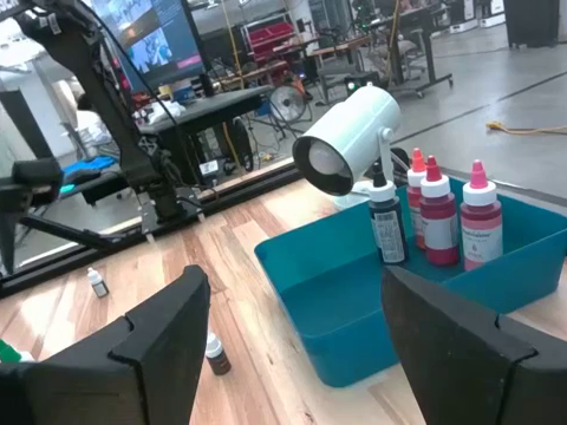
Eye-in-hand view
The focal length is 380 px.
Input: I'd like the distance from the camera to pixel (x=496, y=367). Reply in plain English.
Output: Measured from the camera, pixel (x=496, y=367) is 6 cm away.
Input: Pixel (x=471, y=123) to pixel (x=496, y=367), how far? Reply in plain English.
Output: Pixel (x=471, y=123) and pixel (x=496, y=367) sit about 387 cm from each other.
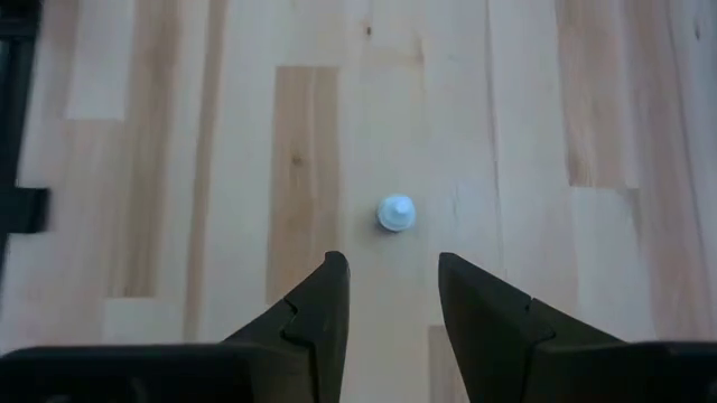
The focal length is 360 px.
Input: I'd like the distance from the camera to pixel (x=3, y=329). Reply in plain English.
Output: Measured from the camera, pixel (x=3, y=329) is 19 cm away.
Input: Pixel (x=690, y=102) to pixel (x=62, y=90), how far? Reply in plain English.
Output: Pixel (x=690, y=102) and pixel (x=62, y=90) sit about 38 cm from each other.
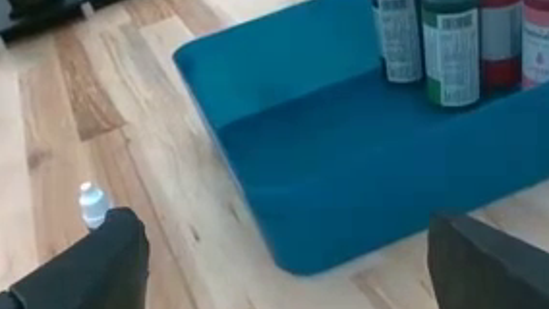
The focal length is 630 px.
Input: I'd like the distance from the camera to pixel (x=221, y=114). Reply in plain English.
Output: Measured from the camera, pixel (x=221, y=114) is 45 cm away.
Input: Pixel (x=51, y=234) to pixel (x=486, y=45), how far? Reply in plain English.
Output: Pixel (x=51, y=234) and pixel (x=486, y=45) sit about 30 cm from each other.
